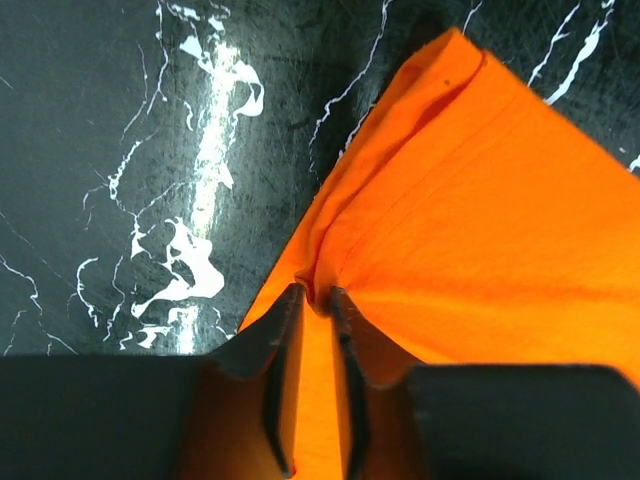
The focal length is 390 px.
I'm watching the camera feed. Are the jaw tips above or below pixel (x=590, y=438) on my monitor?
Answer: Above
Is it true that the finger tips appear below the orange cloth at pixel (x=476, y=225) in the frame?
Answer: Yes
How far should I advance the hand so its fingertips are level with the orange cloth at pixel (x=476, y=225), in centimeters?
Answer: 1.9 cm
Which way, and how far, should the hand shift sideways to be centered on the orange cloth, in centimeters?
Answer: Right 6.0 cm
